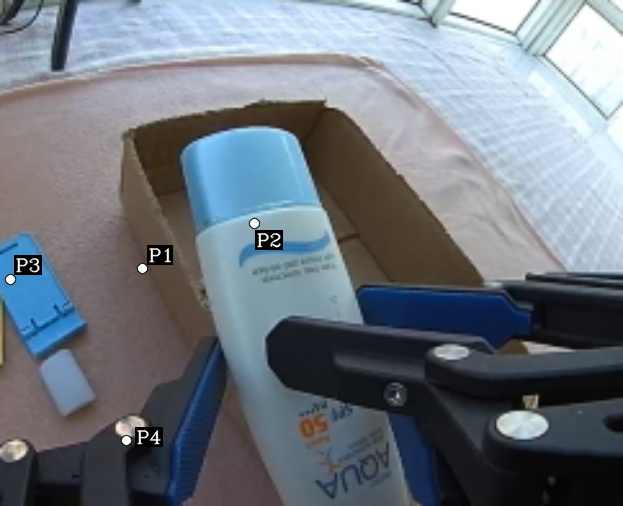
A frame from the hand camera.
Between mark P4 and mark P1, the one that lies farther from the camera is mark P1.
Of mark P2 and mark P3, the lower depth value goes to mark P2.
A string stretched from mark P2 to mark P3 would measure 18 cm.
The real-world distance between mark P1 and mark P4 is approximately 18 cm.
